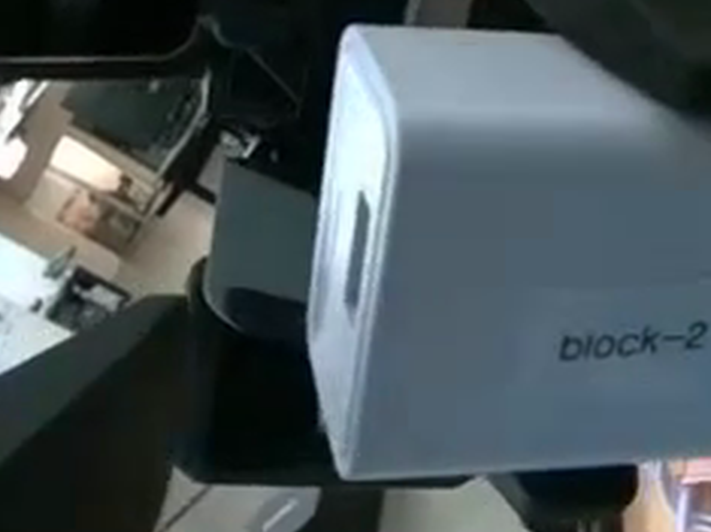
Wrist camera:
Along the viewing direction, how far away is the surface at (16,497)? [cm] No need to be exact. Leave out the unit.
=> 7
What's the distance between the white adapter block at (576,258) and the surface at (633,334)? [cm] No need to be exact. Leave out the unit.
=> 1
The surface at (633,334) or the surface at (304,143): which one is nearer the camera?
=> surface at (633,334)
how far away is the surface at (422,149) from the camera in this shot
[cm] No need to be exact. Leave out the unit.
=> 8
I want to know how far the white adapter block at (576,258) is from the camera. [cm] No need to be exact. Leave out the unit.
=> 9
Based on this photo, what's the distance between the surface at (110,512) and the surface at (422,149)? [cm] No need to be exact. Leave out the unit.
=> 4
